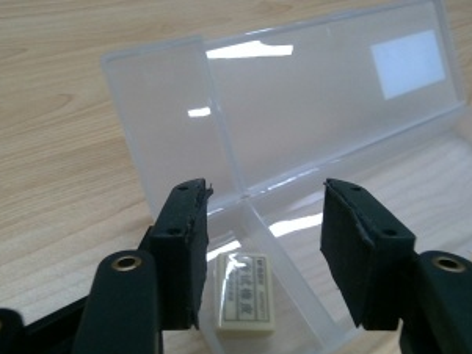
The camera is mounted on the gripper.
What's the actual width across the small white eraser?
Side to side, the width of the small white eraser is about 2.3 centimeters.
What's the physical length of the small white eraser?
The estimated length of the small white eraser is 3.4 centimeters.
Camera distance of the small white eraser?
From the viewpoint of this photo, the small white eraser is 14.3 centimeters away.
